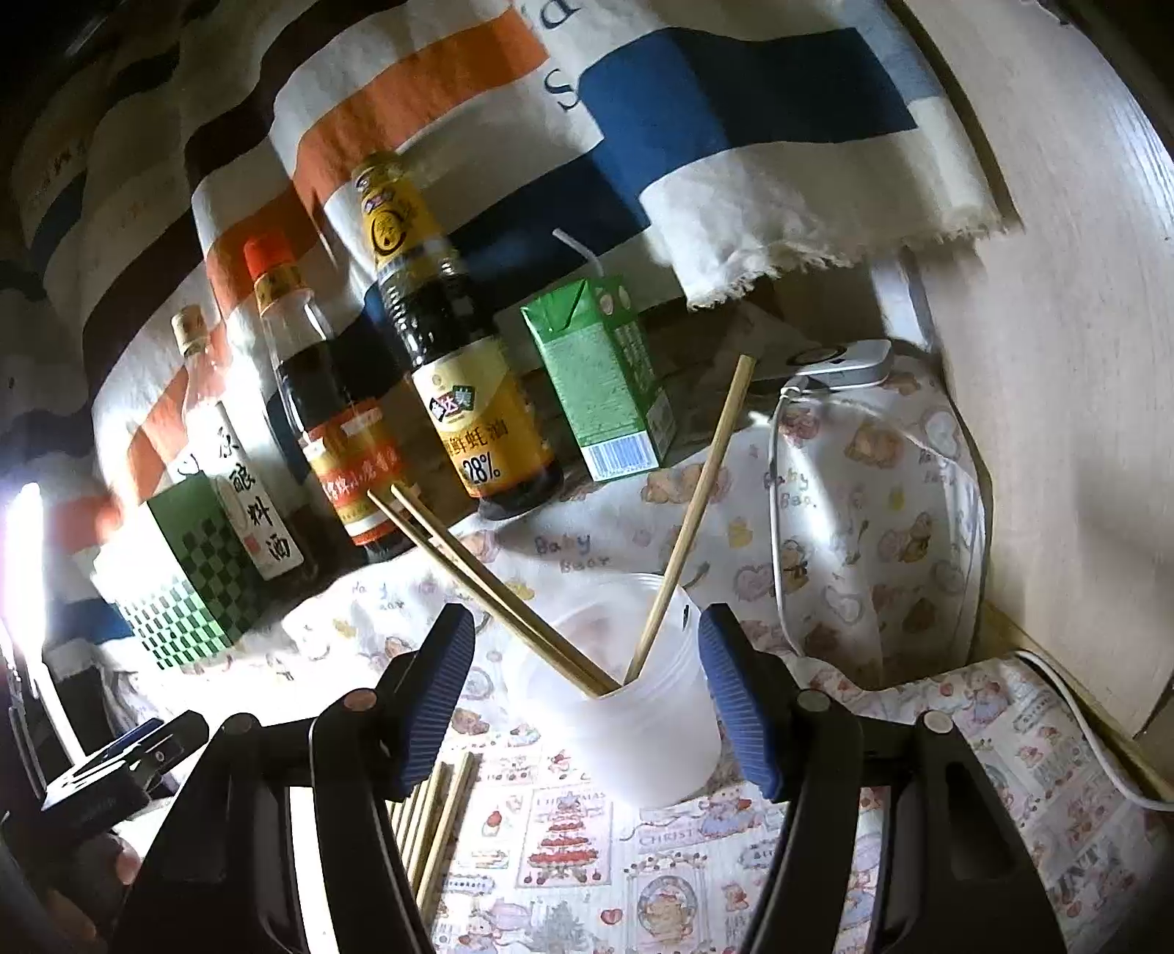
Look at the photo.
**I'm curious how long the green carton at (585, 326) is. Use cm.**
10.6

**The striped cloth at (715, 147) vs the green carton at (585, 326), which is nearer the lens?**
striped cloth

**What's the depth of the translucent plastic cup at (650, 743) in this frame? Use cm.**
17.9

